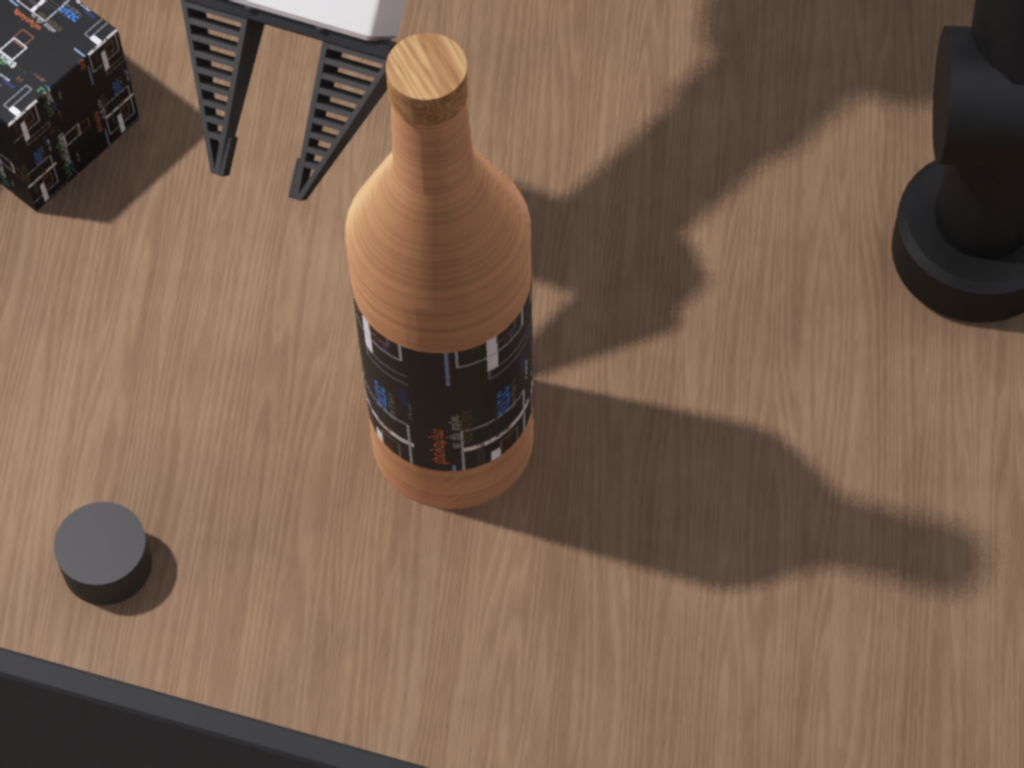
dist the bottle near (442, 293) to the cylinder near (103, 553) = 9.3 inches
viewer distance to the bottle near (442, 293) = 41.2 inches
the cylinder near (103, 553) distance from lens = 46.5 inches
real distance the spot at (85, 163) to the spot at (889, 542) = 17.3 inches
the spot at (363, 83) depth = 44.0 inches
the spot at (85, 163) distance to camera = 51.3 inches
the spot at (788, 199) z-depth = 50.9 inches
